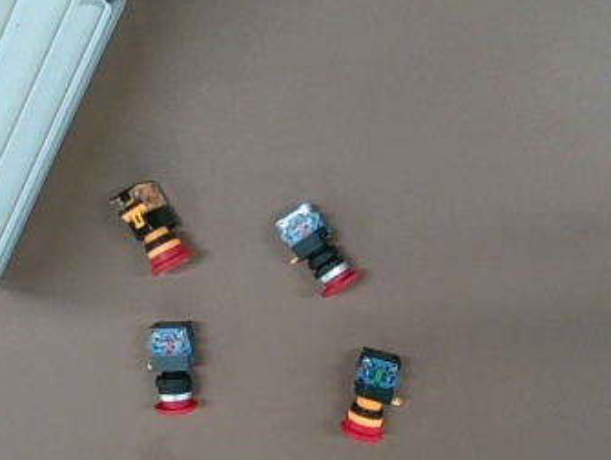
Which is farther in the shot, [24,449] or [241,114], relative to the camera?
[24,449]

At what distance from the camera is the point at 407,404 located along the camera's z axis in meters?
0.623

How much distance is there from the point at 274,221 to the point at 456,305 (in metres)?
0.174

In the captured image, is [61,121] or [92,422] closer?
[61,121]

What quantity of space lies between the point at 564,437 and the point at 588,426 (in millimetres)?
23

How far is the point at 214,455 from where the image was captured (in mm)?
636

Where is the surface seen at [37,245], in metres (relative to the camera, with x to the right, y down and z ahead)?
(-0.236, 0.014, 0.621)

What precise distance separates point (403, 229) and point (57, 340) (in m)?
0.324

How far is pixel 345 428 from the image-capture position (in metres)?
0.601

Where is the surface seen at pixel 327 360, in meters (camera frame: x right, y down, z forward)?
(0.019, 0.116, 0.621)

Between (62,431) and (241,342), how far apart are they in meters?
0.188

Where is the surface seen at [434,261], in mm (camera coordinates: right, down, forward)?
(111, 28, 608)

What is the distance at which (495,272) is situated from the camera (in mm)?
607

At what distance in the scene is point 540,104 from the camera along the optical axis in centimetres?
59.1

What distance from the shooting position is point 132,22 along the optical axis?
0.597 metres

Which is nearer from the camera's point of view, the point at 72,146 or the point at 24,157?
the point at 24,157

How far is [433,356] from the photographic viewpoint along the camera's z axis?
617mm

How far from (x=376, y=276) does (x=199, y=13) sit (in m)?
0.266

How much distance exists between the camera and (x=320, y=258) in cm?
58.6

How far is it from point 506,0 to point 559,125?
0.110m

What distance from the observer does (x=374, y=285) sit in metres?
0.613
